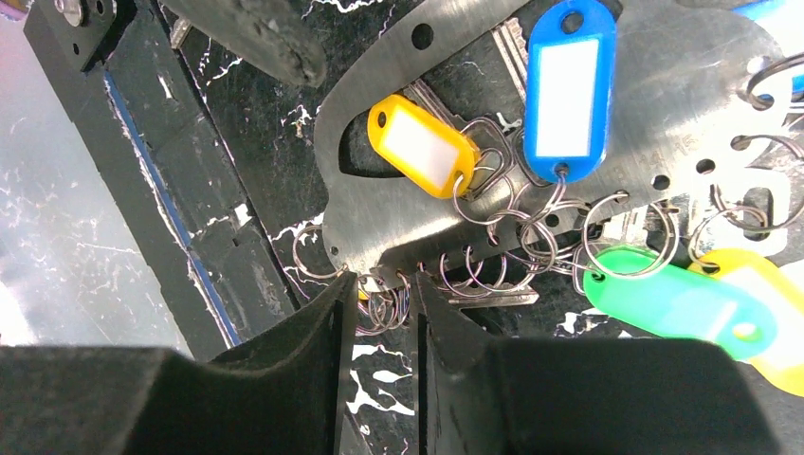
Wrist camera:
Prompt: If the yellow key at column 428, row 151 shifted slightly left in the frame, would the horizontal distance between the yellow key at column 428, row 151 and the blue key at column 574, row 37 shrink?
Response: no

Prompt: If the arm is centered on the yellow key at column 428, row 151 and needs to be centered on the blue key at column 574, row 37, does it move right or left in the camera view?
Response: right

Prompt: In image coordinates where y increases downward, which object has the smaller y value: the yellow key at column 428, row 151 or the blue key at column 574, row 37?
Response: the blue key

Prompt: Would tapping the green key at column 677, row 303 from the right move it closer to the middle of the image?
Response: yes

